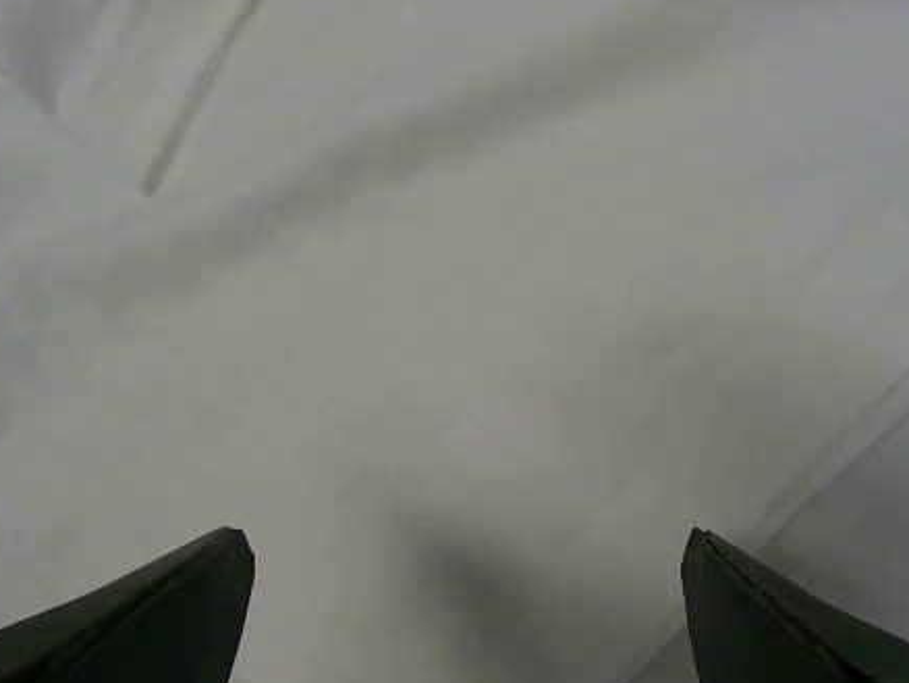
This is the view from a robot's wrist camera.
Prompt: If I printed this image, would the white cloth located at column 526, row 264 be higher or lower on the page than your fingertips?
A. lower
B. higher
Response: B

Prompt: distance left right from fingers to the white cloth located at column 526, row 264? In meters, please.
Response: right: 0.012 meters

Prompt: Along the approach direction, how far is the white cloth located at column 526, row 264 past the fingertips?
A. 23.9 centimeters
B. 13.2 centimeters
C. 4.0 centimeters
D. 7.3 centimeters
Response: D

